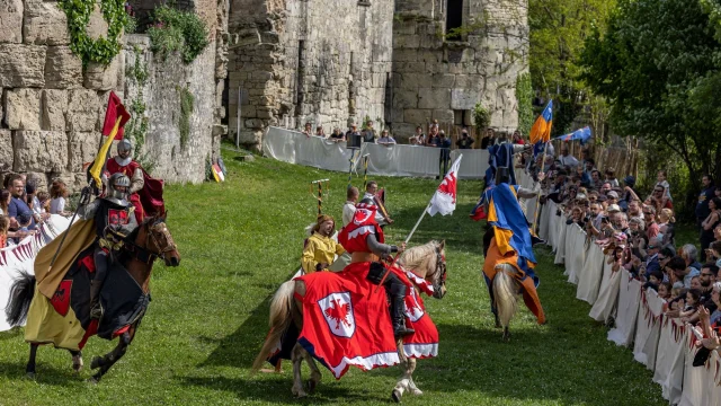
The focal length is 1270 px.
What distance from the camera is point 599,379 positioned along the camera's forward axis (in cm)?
1445

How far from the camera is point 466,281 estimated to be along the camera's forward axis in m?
20.9

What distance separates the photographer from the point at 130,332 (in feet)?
42.9

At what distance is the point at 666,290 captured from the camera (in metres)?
14.5

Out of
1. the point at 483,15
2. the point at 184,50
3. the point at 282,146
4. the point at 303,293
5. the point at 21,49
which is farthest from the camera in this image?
the point at 483,15

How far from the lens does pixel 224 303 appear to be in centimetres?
1769

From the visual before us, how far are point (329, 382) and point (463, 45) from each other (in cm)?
3059

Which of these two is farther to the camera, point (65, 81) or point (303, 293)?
point (65, 81)

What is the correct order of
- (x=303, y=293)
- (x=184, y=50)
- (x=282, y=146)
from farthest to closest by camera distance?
(x=282, y=146)
(x=184, y=50)
(x=303, y=293)

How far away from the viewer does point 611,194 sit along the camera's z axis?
21.1 meters

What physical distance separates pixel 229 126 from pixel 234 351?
2132cm

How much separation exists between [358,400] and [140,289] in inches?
98.9

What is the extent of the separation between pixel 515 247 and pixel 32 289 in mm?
6167

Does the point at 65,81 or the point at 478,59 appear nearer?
the point at 65,81

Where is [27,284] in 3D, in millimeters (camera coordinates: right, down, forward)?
(-3595, 882, 13695)

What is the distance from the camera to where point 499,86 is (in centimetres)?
4328

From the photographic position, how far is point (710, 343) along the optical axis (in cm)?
1178

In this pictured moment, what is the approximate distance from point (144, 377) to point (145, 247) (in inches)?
56.8

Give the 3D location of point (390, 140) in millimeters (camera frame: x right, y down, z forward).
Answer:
(882, -1847, 37469)

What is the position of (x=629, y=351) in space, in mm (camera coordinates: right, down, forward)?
(3396, 1873, 16031)

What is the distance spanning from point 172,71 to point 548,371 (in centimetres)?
1441

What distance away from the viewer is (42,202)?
59.6 ft

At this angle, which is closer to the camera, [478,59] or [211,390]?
[211,390]
